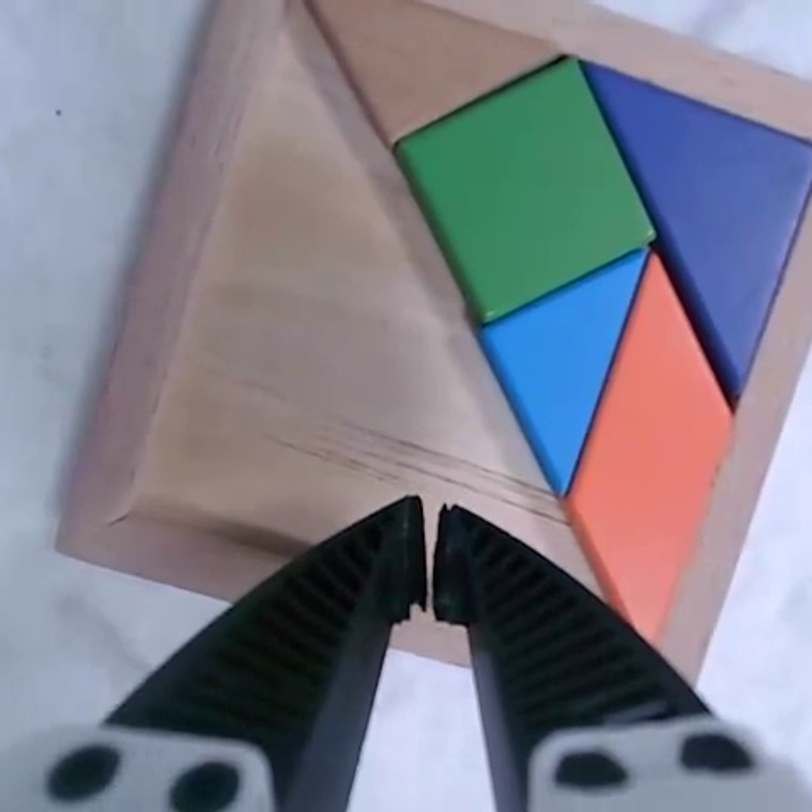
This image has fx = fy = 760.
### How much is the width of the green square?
0.035 m

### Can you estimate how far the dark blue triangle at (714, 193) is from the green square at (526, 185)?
0.034 m

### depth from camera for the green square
0.133 m

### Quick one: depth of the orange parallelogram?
0.138 m

